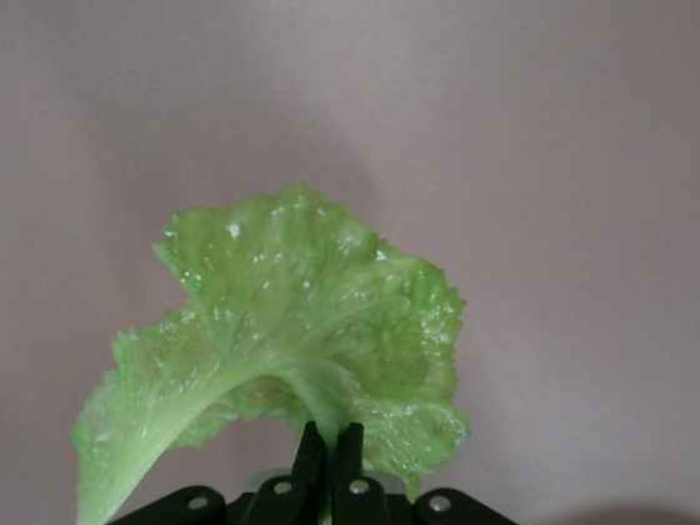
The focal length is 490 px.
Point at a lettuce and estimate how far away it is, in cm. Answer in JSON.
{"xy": [307, 321], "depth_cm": 15.1}
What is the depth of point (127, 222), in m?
0.283
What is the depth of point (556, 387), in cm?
28.9
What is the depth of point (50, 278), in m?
0.291
